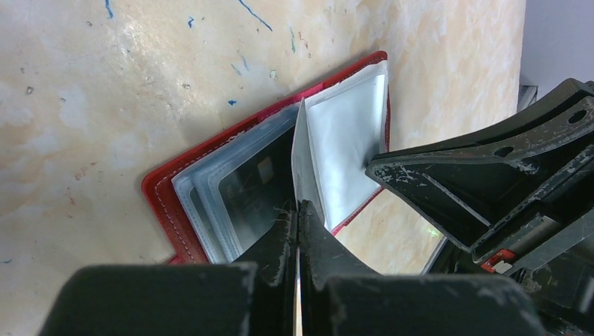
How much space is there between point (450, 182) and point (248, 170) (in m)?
0.123

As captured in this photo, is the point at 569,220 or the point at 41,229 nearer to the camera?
the point at 41,229

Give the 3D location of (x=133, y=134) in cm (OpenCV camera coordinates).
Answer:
(-6.0, -1.2, 11.8)

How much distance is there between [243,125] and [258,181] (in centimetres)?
2.7

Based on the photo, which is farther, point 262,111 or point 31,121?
point 262,111

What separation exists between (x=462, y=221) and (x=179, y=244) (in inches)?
6.49

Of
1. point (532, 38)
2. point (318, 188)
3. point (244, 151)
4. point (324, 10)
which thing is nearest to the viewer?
point (244, 151)

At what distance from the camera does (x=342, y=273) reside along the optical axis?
0.073m

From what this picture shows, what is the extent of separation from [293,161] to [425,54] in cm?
15.6

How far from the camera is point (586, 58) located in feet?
1.483

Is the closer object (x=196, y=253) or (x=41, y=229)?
(x=41, y=229)

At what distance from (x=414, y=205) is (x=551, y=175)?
0.074 metres

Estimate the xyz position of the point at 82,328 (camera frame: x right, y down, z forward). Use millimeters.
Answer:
(-20, 15, 30)

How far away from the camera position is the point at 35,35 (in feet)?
0.303

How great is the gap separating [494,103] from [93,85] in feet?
1.416

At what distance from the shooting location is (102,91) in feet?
0.352

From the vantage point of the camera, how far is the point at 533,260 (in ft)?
0.560

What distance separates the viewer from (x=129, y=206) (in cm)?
12.3

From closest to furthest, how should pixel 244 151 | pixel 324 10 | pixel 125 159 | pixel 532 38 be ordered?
pixel 125 159
pixel 244 151
pixel 324 10
pixel 532 38

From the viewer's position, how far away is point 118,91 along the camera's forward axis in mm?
110

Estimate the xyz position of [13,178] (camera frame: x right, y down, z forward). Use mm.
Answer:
(-85, 3, 97)

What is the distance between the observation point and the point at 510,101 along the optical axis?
44.5 cm

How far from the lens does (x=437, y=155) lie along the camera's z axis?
189 millimetres
